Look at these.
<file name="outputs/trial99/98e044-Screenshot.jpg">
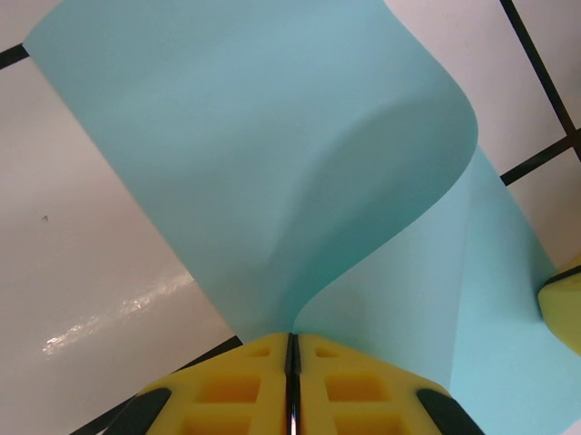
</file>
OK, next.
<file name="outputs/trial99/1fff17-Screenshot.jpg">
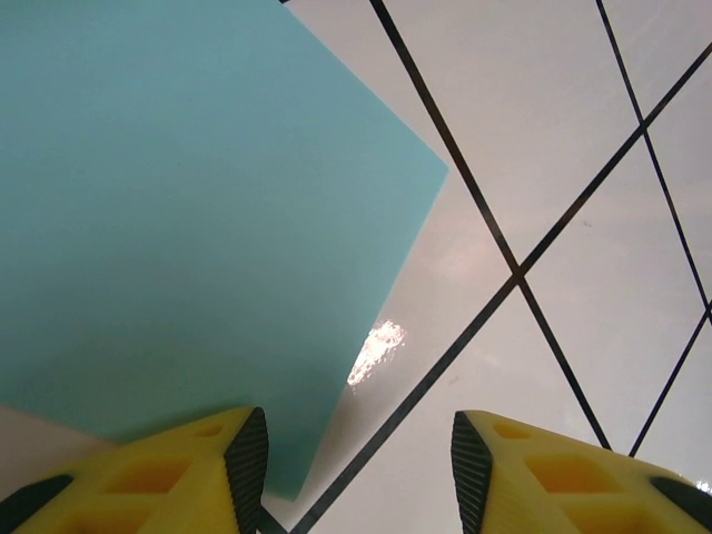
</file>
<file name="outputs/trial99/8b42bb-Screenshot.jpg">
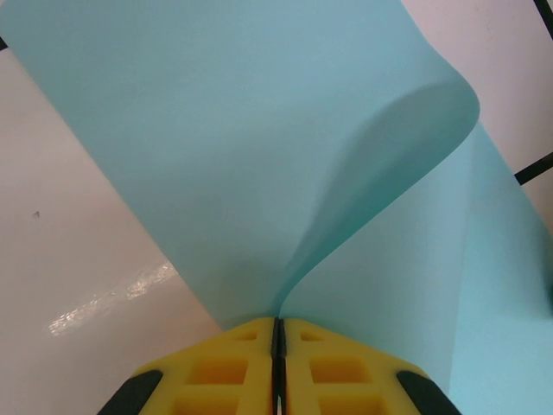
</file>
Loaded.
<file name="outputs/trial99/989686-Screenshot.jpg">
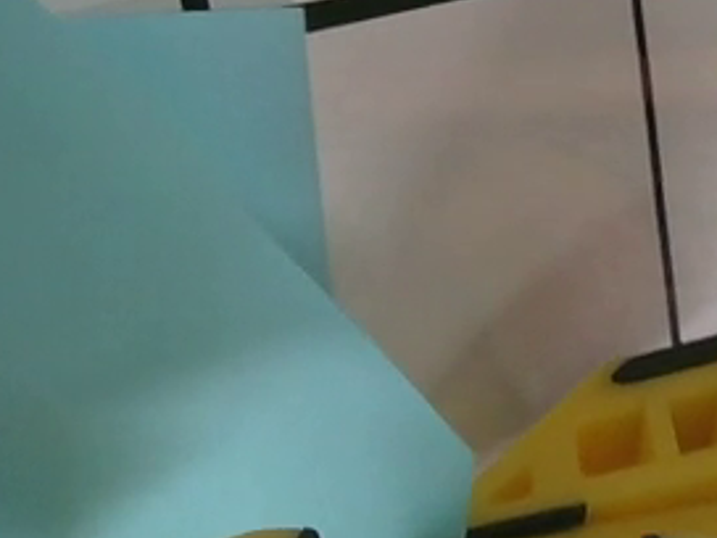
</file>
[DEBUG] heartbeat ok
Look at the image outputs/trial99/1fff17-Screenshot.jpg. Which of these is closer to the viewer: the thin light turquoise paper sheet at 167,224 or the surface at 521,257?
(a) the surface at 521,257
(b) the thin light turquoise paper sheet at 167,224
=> b
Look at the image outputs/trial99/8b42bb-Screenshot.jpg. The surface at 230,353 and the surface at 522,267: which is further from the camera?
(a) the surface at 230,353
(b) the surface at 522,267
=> b
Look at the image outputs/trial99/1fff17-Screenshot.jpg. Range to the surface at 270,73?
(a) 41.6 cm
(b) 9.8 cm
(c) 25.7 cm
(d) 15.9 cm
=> b
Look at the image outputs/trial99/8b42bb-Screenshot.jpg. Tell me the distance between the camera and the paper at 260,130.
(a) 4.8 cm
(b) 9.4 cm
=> b
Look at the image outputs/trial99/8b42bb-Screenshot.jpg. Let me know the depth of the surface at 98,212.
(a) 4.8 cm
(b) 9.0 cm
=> b
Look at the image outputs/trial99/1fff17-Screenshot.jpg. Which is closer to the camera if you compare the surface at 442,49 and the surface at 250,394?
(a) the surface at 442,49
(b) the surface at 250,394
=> b
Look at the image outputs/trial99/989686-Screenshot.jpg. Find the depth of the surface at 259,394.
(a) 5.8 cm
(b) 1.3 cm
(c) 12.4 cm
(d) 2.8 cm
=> c
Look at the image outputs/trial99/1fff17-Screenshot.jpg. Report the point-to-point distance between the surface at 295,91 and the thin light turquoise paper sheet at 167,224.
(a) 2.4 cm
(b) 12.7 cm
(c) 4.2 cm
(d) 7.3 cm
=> c
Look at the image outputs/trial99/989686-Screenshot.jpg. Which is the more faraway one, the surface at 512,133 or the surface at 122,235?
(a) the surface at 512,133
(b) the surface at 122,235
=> a
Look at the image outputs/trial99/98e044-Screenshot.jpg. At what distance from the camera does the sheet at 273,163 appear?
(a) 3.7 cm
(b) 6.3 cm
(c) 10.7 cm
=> c
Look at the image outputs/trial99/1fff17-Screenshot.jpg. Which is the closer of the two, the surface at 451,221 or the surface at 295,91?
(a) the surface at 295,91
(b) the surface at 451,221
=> a
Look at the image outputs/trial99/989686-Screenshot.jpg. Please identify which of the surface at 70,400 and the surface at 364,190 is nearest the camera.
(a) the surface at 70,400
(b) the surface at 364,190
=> a
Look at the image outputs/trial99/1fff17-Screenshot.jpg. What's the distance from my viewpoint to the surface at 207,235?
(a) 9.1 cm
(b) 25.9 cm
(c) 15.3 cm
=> a
